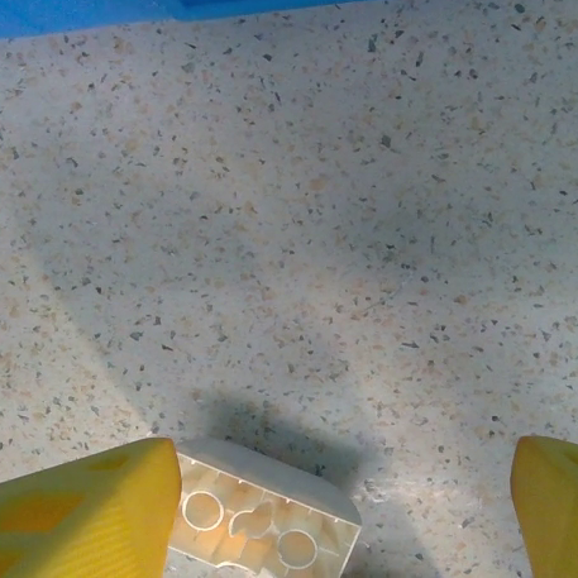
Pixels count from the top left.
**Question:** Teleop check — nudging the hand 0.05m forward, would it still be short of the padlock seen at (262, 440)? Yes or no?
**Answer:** I'd need a view that shows the padlock, and this one doesn't.

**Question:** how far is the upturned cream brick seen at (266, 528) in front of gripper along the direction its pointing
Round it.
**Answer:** 0.04m.

